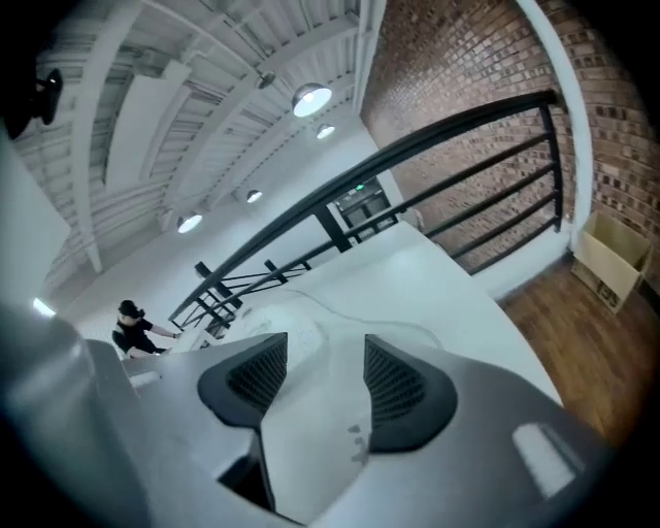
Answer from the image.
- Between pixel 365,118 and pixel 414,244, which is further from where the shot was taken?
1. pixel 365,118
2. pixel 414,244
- 1. pixel 365,118
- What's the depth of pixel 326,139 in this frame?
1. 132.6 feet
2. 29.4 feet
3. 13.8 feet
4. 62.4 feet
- 3. 13.8 feet
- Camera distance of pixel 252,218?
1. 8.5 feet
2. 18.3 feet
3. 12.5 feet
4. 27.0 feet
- 2. 18.3 feet
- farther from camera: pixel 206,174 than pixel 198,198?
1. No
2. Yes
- 1. No
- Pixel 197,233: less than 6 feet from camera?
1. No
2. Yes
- 1. No
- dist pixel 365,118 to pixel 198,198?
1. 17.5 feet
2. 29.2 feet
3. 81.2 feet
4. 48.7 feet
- 1. 17.5 feet
